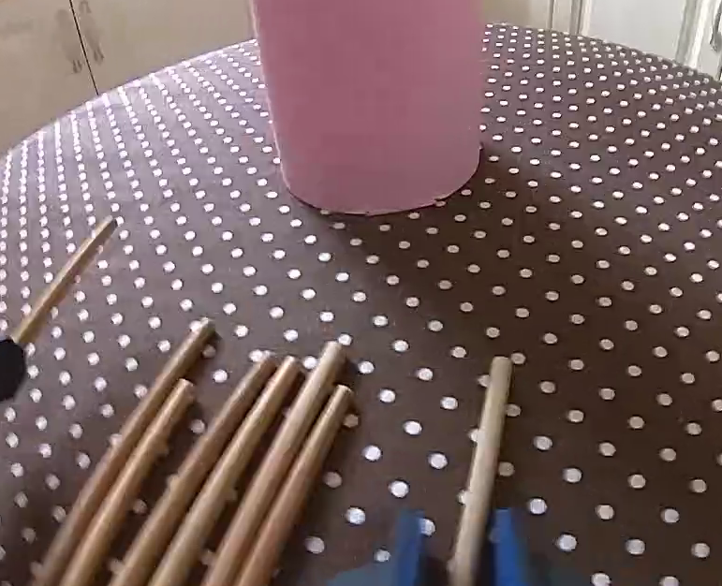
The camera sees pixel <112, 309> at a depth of 0.193 meters.
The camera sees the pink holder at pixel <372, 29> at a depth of 0.160 meters.
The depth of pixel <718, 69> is 0.843 meters.
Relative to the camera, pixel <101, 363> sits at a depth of 0.175 meters.
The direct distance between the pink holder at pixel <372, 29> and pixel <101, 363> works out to 0.132 meters.
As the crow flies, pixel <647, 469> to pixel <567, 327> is 0.050 meters.
